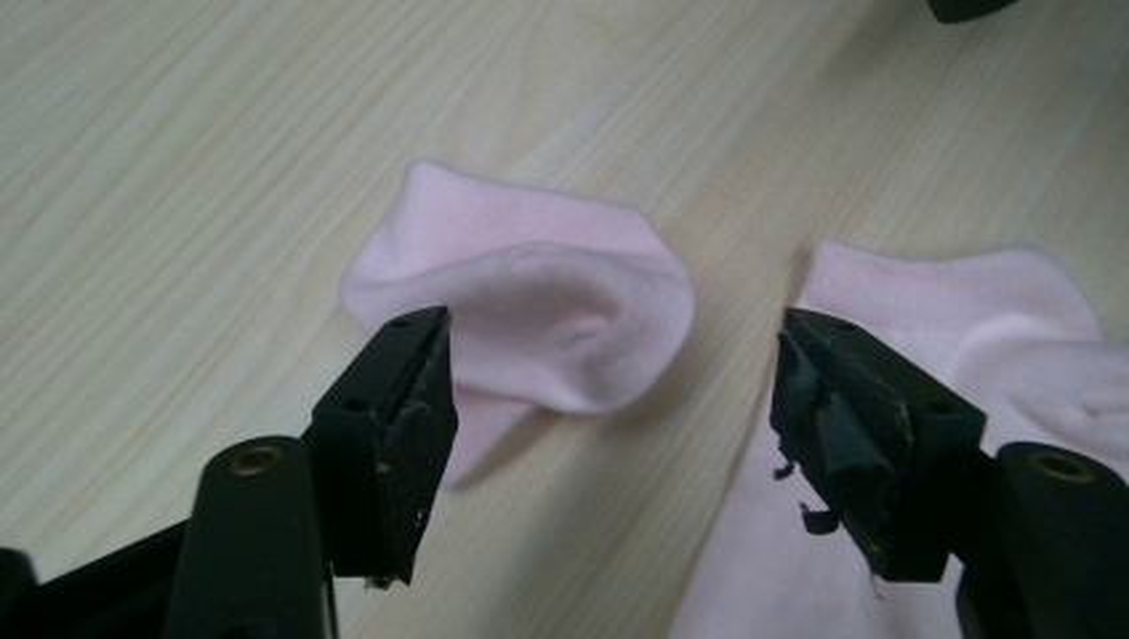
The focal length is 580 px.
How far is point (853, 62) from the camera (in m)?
0.186
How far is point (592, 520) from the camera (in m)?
0.147
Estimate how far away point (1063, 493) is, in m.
0.060
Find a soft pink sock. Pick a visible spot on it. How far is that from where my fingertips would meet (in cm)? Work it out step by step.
Where the fingertips would meet: pixel (614, 358), depth: about 11.4 cm
Soft pink sock: pixel (557, 278), depth: about 13.8 cm
Forward = object depth - fingertip depth = 13.8 - 11.4 = 2.4 cm
Right of the fingertips: about -1.1 cm
Down from the fingertips: about -1.7 cm
Distance = sqrt(forward^2 + right^2 + down^2) = sqrt(2.4^2 + (-1.1)^2 + (-1.7)^2) = 3.1 cm
